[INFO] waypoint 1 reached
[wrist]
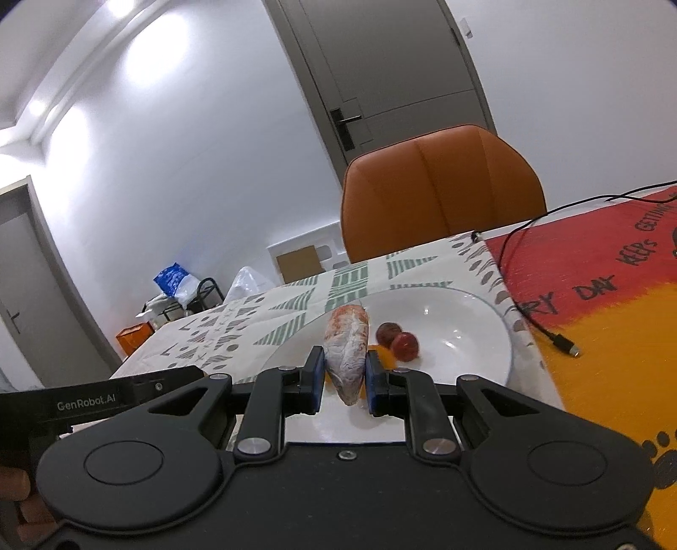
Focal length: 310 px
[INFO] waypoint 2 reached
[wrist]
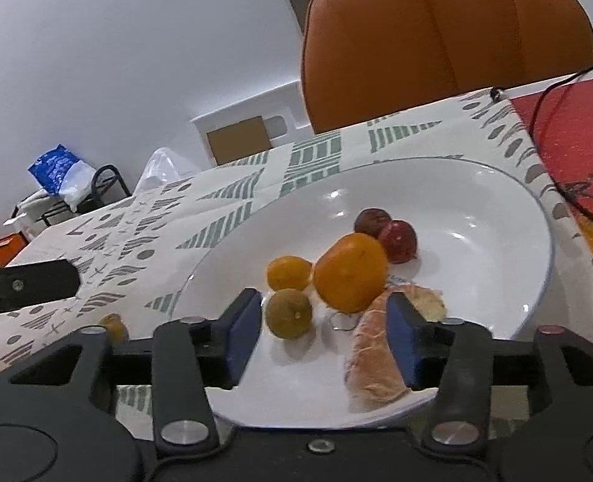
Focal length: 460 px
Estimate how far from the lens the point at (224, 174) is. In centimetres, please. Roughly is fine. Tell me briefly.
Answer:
Looks like 50 cm.
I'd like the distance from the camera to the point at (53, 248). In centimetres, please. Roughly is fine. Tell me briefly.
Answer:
Close to 54 cm.
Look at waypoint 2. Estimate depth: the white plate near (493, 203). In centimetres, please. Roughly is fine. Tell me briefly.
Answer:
Maybe 23 cm.
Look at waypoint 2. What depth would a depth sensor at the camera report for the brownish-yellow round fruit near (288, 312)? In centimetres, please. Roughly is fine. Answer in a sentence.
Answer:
It's about 24 cm away.
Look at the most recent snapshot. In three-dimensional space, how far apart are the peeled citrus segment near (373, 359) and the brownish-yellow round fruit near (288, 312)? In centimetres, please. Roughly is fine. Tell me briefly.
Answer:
Straight line: 6 cm.
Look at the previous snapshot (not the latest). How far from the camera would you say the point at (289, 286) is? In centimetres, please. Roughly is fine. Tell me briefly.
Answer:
52 cm or so.
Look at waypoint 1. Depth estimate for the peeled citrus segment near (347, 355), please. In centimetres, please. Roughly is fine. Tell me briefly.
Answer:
Close to 13 cm.
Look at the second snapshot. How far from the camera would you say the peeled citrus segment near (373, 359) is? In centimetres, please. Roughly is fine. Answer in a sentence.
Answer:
I'd say 19 cm.
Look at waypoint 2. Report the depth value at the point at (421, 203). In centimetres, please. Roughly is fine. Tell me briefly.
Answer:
Maybe 27 cm.
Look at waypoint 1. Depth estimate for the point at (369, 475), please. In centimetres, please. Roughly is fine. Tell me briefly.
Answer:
5 cm from the camera.
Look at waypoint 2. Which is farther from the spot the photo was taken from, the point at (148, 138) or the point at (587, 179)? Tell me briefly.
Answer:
The point at (148, 138), by depth.
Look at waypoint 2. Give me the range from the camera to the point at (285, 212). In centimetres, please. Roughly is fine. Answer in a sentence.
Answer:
The depth is 31 cm.
